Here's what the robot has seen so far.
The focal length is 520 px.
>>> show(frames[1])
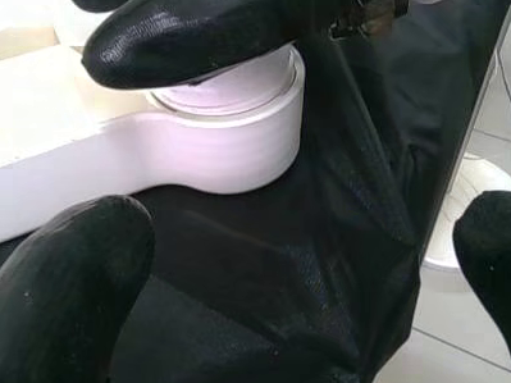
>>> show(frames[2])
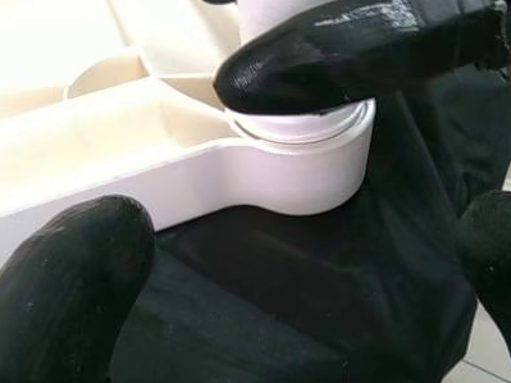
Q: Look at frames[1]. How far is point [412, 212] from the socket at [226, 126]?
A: roughly 86 mm
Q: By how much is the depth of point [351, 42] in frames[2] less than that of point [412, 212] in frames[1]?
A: 80 mm
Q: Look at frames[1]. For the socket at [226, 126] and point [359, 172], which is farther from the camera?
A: point [359, 172]
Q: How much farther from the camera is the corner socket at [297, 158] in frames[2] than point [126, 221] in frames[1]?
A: 85 mm
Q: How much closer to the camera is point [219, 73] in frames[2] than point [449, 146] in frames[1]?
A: 76 mm
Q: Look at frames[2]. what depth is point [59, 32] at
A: roughly 286 mm
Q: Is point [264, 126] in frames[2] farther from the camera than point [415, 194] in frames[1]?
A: no
